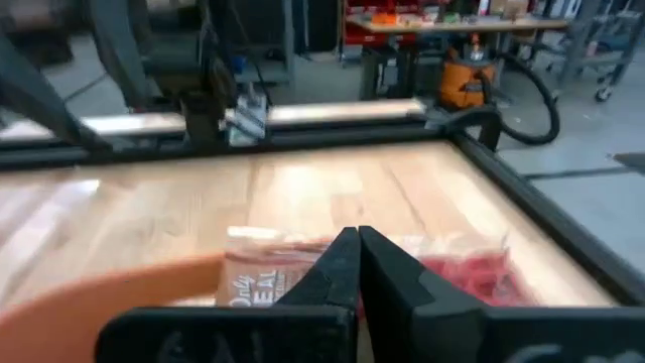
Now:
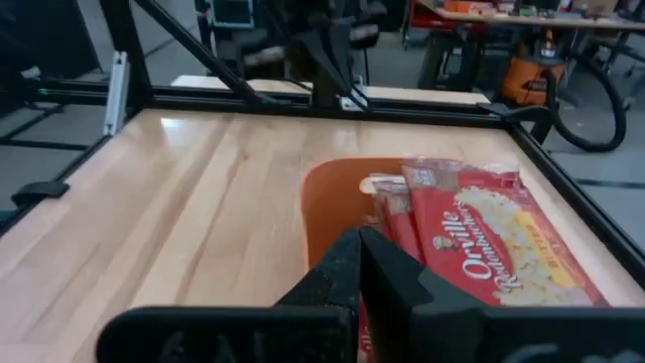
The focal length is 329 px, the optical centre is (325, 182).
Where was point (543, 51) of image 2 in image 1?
[473, 55]
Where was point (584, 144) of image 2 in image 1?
[525, 138]
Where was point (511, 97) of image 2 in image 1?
[450, 101]
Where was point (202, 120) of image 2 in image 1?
[15, 186]
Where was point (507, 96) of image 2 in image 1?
[446, 100]
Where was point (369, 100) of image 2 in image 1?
[266, 125]
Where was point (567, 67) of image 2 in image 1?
[497, 66]
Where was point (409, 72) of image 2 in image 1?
[349, 88]
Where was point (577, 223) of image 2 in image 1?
[571, 270]
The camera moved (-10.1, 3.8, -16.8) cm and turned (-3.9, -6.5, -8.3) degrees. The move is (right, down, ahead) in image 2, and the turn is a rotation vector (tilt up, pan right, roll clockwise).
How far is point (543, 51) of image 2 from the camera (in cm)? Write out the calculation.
In image 1: (473, 55)
Lens distortion: small
With the camera's turn undone = (473, 55) rotated by (3.9, 6.5, 8.3) degrees = (546, 47)
Shift in y = 47 - 51 = -4 px, too small to triangulate
Depth by eye ≈ 256.0 cm
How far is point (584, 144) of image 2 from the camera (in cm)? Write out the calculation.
In image 1: (525, 138)
Lens distortion: small
With the camera's turn undone = (525, 138) rotated by (3.9, 6.5, 8.3) degrees = (589, 145)
Shift in x = 589 - 584 = 5 px, too small to triangulate
Depth by eye ≈ 227.0 cm
